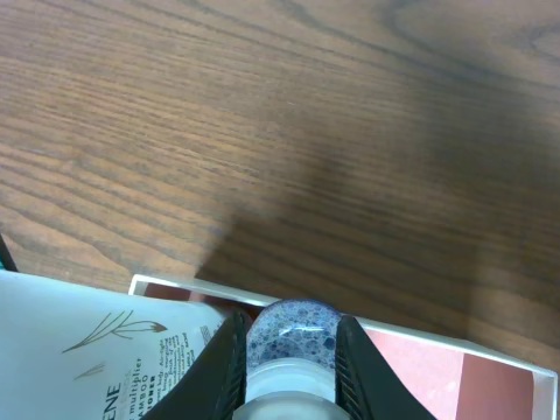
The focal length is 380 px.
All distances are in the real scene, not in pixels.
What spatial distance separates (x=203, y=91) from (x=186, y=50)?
40 millimetres

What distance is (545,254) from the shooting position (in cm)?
25.4

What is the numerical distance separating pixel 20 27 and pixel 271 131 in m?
0.231

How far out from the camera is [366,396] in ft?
0.197

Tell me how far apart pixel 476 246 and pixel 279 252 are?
137 millimetres

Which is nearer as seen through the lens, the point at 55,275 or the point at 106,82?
the point at 55,275

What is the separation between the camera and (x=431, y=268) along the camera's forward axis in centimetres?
25.7

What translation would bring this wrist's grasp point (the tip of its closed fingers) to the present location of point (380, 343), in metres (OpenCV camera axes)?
(0.063, 0.053, 0.152)

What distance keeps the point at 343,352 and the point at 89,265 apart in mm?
242

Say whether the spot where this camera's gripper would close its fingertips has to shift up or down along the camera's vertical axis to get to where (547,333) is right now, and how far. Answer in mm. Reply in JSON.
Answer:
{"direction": "down", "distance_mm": 47}

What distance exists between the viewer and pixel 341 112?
0.935 ft

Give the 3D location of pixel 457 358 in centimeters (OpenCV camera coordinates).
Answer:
(11.6, 9.7, 24.2)

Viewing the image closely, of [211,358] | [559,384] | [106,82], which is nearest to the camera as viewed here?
[211,358]

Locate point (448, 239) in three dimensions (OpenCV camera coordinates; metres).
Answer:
(0.118, 0.021, 0.260)

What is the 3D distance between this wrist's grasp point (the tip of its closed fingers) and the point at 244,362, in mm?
18

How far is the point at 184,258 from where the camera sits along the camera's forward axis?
269 mm

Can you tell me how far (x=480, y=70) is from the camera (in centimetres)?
28.6

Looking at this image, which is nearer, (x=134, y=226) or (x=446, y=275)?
(x=446, y=275)

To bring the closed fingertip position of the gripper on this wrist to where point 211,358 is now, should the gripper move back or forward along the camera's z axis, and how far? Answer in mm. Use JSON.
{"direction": "back", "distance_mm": 24}

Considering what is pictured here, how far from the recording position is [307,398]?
0.073 m

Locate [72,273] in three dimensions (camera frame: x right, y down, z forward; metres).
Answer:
(-0.146, 0.045, 0.272)

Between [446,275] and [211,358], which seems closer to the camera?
[211,358]

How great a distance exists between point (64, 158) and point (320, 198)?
0.196m

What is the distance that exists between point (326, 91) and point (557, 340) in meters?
0.235

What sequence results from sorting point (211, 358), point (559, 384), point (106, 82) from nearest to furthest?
1. point (211, 358)
2. point (559, 384)
3. point (106, 82)

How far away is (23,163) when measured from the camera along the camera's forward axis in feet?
0.958

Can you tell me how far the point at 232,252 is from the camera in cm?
26.8
